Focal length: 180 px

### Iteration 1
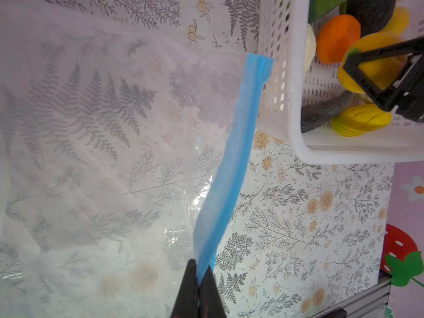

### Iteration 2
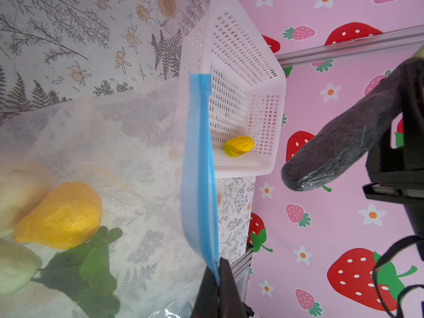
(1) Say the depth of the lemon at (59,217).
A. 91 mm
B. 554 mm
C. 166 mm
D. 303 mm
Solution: C
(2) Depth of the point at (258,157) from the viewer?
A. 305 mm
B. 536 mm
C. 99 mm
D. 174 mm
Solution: B
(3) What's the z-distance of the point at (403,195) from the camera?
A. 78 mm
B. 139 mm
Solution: B
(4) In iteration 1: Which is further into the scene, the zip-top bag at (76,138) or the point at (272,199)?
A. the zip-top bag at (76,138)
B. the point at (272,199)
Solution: B
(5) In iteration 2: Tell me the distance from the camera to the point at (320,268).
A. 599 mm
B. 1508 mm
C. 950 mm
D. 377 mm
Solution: A
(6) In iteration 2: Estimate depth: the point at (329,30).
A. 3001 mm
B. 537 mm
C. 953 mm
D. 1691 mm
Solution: B
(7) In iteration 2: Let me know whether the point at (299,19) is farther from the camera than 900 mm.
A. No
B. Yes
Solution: A
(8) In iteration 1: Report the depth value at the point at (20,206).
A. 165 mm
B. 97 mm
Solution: A
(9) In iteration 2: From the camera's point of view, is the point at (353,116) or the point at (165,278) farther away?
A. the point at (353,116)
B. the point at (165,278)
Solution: B
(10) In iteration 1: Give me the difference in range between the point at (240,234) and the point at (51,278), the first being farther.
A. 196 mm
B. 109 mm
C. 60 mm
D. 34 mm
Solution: B
